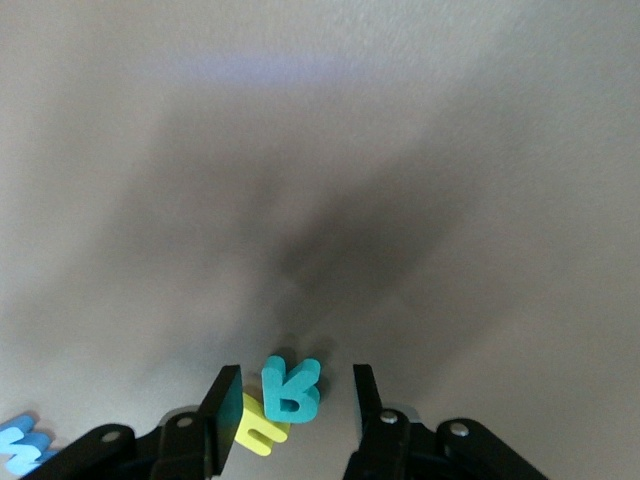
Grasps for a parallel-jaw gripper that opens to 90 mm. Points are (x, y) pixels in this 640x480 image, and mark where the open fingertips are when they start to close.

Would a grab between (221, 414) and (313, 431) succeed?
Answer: Yes

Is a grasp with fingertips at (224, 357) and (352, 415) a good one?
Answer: Yes

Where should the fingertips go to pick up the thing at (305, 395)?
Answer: [[250, 457], [285, 331]]

